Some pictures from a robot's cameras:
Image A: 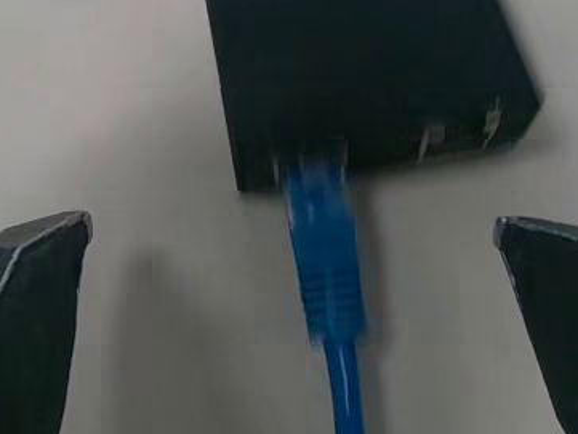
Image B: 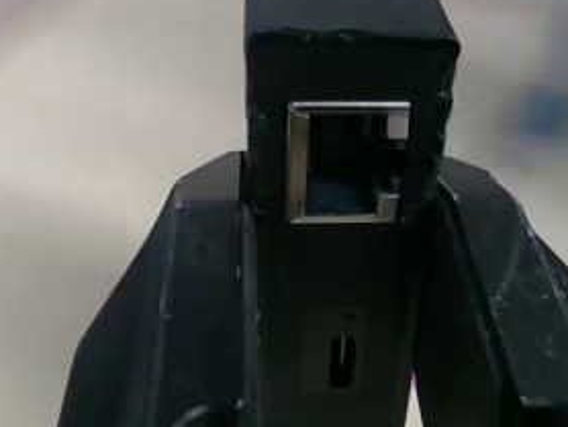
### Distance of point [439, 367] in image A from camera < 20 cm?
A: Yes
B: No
A

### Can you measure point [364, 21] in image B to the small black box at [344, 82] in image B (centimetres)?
0.6 cm

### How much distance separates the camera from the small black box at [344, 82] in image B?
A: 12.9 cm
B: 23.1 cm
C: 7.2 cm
C

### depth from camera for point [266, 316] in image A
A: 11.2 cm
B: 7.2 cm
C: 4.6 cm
A

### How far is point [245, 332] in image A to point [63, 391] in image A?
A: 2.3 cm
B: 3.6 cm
B

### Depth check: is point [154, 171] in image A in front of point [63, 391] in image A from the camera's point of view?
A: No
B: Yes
A

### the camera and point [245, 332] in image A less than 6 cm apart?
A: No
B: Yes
A

